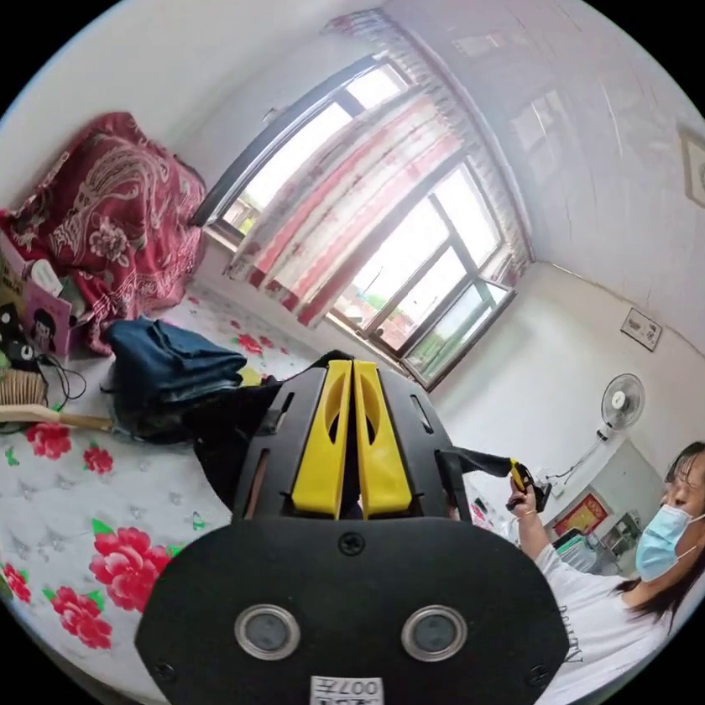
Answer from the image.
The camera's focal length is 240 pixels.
The camera's distance to the spot at pixel x=495, y=302 comes out to 2.62 metres.
Seen from the camera, the spot at pixel x=188, y=215 lies at a depth of 1.11 metres.
The depth at the spot at pixel x=433, y=252 is 2.46 metres.
